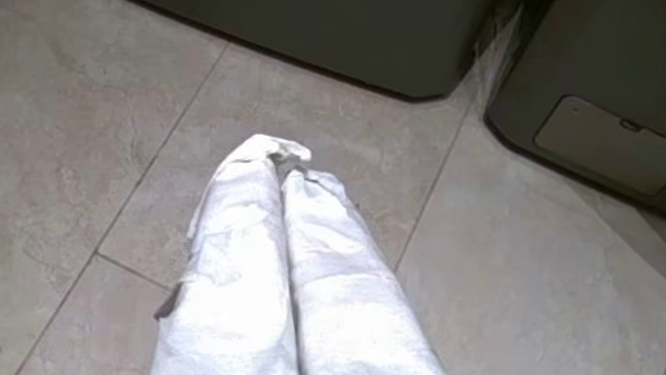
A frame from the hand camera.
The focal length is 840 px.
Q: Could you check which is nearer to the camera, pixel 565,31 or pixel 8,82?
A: pixel 565,31
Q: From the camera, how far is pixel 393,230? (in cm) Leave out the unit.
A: 110.6
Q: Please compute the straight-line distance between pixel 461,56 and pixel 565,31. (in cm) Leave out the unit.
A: 15.4
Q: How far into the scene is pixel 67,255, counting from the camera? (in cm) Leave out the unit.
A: 103.8
